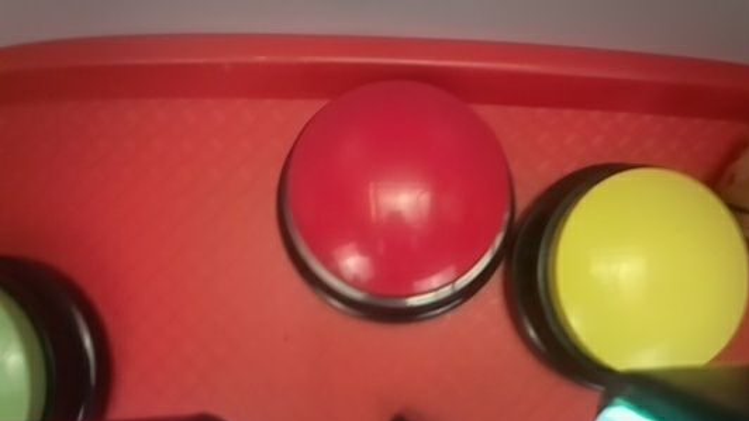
will need to grip the red button, how wide is it
Answer: 0.075 m
Tell me how far into the scene the red button sits, measured from the camera.
Answer: 0.142 m
